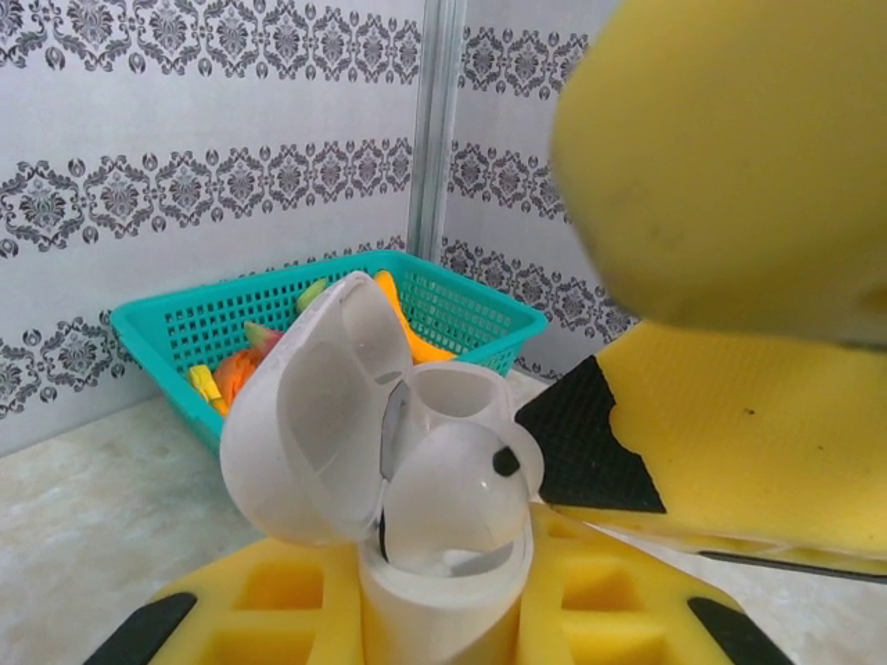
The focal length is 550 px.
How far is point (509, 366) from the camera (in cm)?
56.9
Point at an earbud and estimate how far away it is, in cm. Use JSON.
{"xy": [460, 491], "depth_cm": 6.0}
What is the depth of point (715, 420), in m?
0.07
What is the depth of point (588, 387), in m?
0.08
